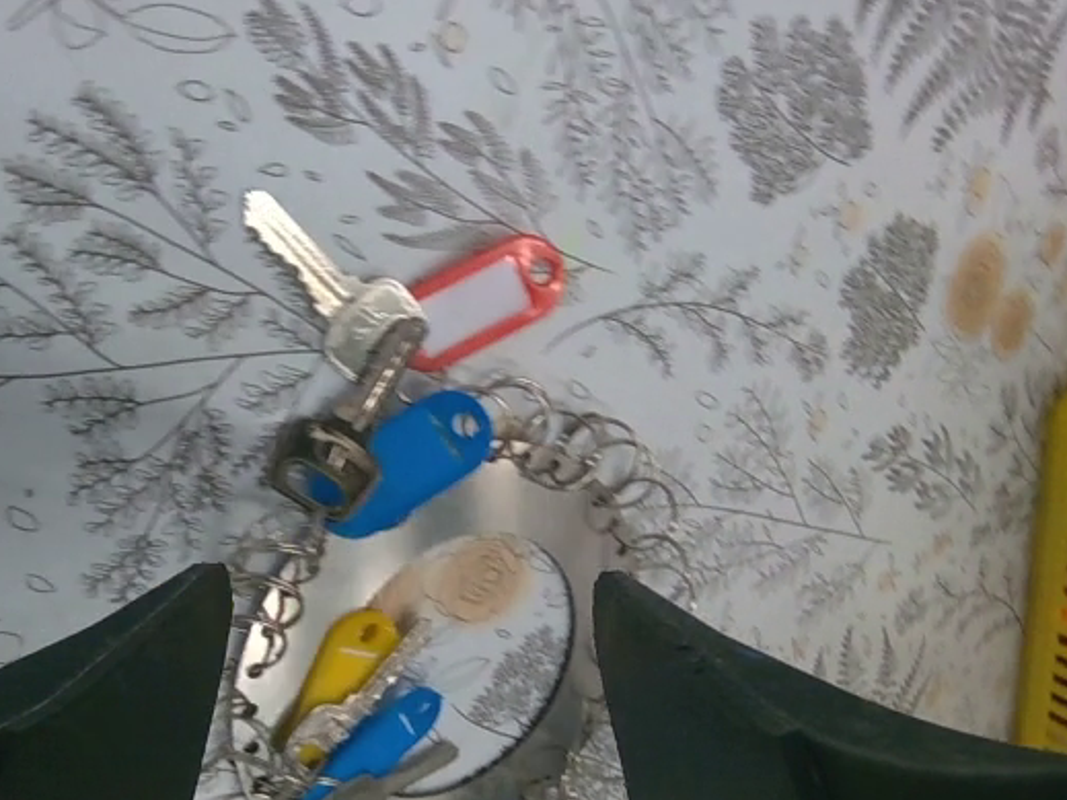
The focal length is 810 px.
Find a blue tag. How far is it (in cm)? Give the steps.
Pixel: (434, 445)
Endpoints: (378, 428), (428, 499)
Size in the image = sqrt((428 - 378)^2 + (499 - 428)^2) = 87 px
Actual size: about 2.1 cm
Distance from the camera = focal length * actual size / size in the image = 810 * 2.1 / 87 = 19.6 cm
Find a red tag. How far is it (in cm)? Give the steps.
Pixel: (502, 286)
Endpoints: (427, 326), (561, 259)
Size in the image = sqrt((561 - 427)^2 + (326 - 259)^2) = 150 px
Actual size: about 3.9 cm
Distance from the camera = focal length * actual size / size in the image = 810 * 3.9 / 150 = 21.1 cm
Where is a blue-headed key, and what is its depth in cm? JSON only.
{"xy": [401, 722], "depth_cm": 22.3}
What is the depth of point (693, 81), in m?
0.223
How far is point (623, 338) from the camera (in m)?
0.237
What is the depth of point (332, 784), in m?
0.217
